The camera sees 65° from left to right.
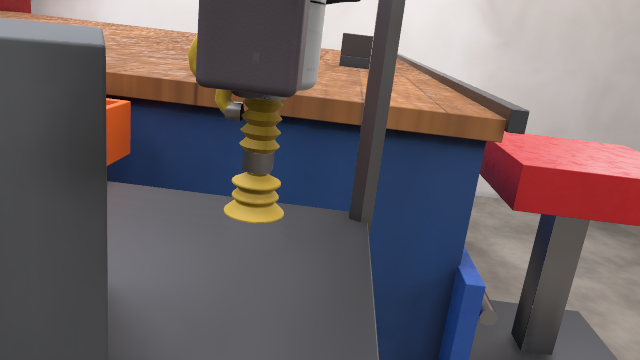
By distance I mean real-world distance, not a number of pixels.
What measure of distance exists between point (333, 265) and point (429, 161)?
407 mm

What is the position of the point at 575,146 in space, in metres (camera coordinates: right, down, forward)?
(0.791, -0.104, 1.566)

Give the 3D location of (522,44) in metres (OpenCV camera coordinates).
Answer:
(1.294, -0.866, 3.233)

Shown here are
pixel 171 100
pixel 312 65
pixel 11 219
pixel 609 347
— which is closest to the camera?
pixel 312 65

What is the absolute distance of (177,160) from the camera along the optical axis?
0.91 meters

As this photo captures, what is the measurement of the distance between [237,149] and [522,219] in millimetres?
2670

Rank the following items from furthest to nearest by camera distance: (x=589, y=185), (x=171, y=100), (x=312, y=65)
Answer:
(x=589, y=185) → (x=171, y=100) → (x=312, y=65)

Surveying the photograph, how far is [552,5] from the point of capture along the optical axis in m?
3.16

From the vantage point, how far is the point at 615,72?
3.25 metres

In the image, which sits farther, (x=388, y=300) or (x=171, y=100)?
(x=388, y=300)

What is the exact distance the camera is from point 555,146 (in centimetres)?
152.5

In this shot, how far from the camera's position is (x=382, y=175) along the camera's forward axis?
0.90 m

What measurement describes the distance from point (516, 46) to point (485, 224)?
118.0 centimetres

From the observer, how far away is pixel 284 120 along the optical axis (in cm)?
87.9

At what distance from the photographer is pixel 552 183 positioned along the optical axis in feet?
4.06

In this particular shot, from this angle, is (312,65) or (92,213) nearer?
(312,65)

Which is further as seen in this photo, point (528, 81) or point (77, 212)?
point (528, 81)

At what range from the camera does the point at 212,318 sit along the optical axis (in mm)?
419

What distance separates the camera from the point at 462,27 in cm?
322.6

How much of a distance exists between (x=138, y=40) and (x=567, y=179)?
4.649 ft

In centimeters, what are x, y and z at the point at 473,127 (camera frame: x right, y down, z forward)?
(25.6, -8.7, 84.3)

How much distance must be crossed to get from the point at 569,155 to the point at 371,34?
2.09 m

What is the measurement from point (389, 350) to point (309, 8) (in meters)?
0.93
